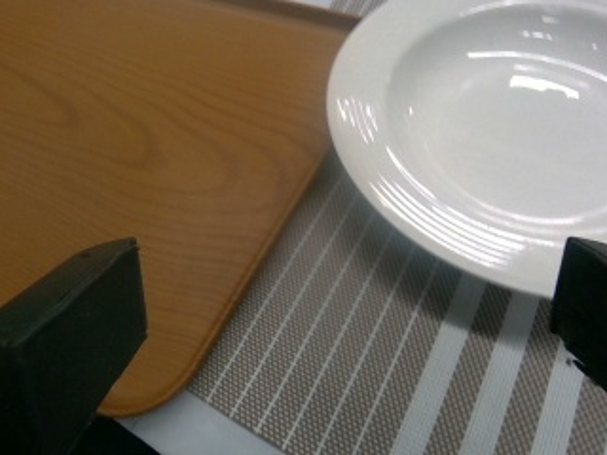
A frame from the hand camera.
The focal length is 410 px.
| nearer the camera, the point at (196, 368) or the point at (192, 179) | point at (196, 368) |
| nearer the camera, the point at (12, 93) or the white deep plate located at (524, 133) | white deep plate located at (524, 133) |
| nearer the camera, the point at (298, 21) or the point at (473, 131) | point at (473, 131) |
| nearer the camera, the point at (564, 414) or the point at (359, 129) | point at (564, 414) |
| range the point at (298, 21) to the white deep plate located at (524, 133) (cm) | 17 |
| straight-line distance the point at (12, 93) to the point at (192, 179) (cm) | 17 |
